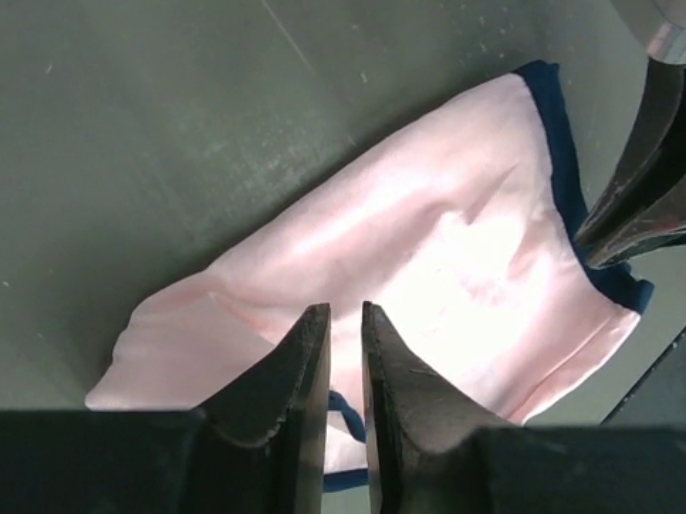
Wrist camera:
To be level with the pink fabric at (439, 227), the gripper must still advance 61 millimeters.
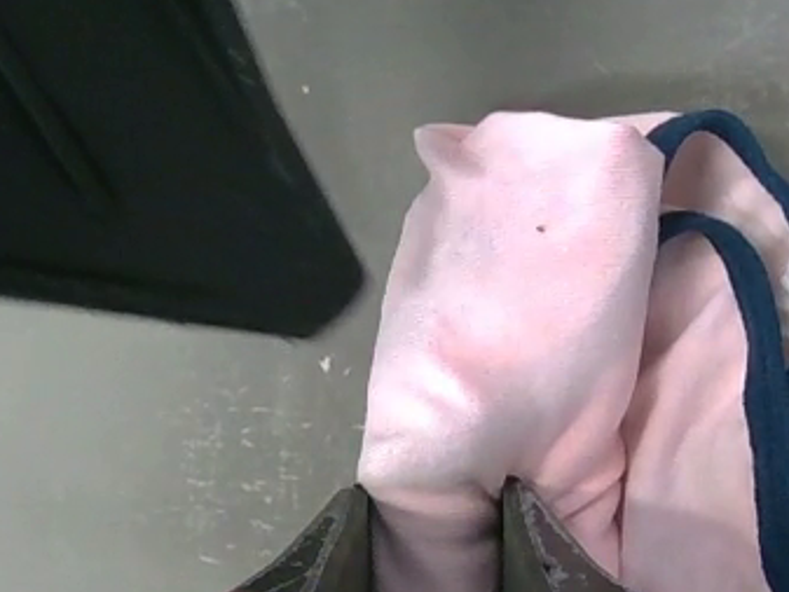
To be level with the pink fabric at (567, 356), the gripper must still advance 9 millimeters.
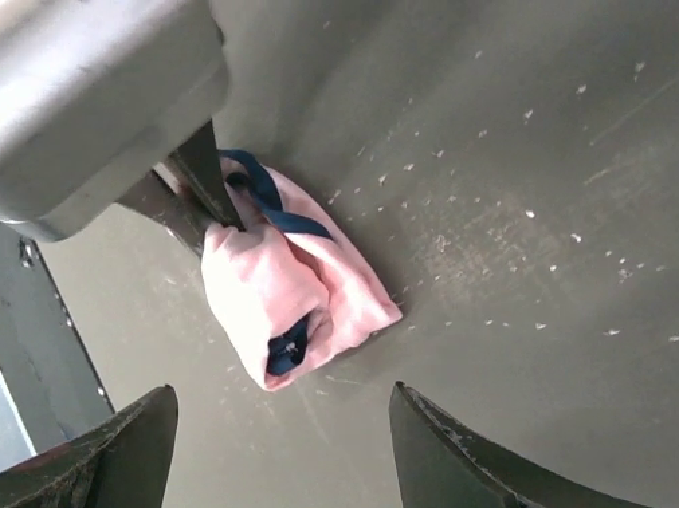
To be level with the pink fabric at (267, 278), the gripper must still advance 58 millimeters.
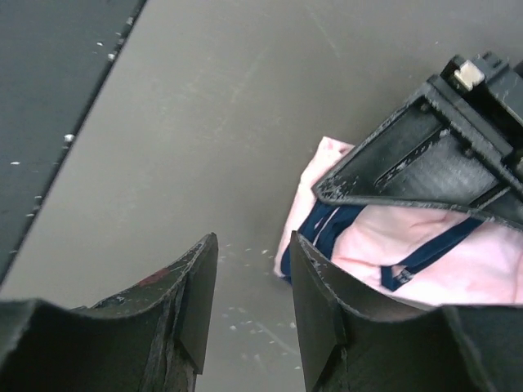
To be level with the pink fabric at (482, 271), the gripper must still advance 20 millimeters.
